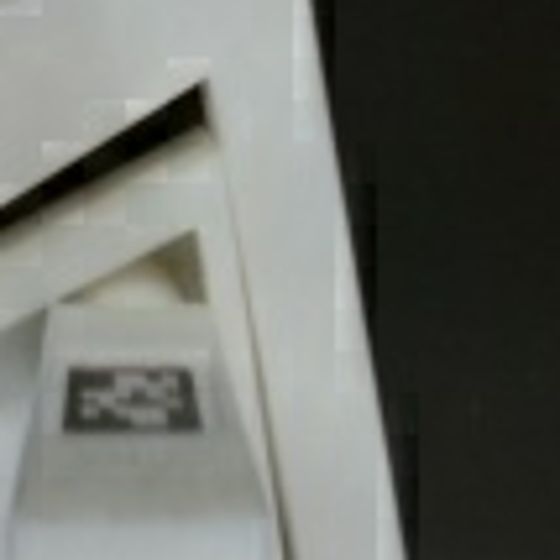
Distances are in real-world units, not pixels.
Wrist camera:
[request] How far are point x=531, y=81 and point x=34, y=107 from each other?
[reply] My estimate is 11.2 centimetres.
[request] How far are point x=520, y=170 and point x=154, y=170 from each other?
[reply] My estimate is 8.9 centimetres.
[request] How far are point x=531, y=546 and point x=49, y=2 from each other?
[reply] My estimate is 13.5 centimetres.
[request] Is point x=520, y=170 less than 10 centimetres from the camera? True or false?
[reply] false
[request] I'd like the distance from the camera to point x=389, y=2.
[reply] Looks like 18.6 centimetres.
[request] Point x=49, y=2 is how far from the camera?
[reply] It's 14.4 centimetres away.
